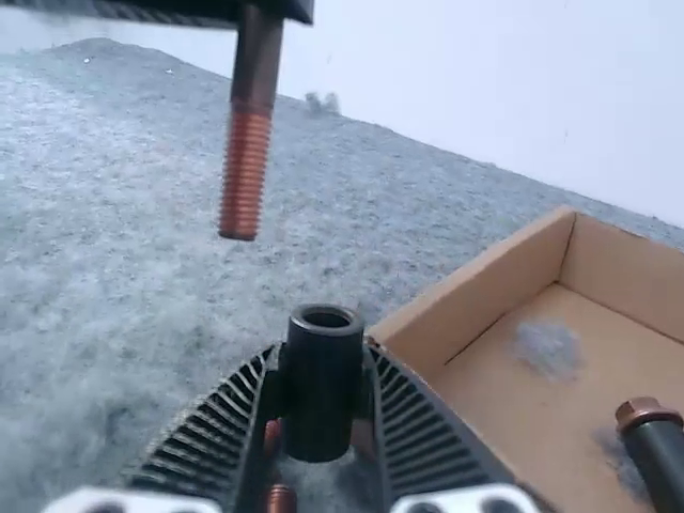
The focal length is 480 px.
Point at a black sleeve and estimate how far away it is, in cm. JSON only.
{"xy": [321, 377], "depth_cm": 11.0}
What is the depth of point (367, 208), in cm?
29.3
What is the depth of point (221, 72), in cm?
52.5
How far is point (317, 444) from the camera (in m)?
0.114
